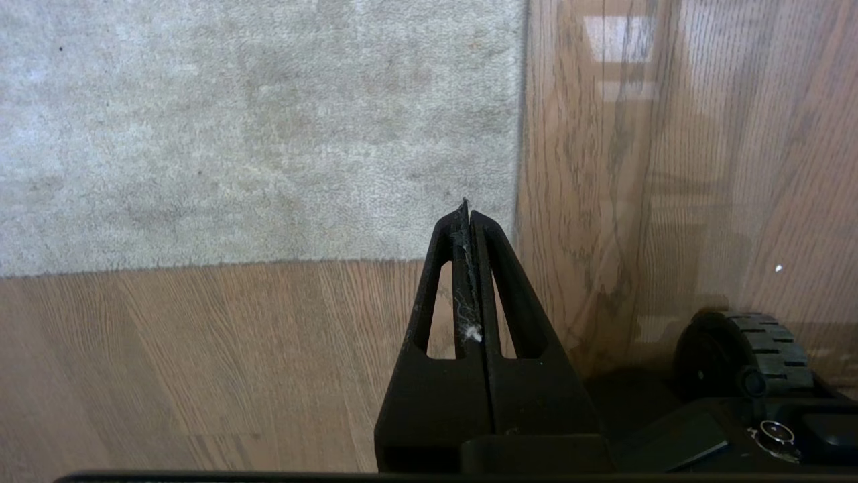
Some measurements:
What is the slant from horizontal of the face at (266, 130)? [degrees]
1 degree
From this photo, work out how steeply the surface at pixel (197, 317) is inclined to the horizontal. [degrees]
0 degrees
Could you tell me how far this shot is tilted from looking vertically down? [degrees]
25 degrees
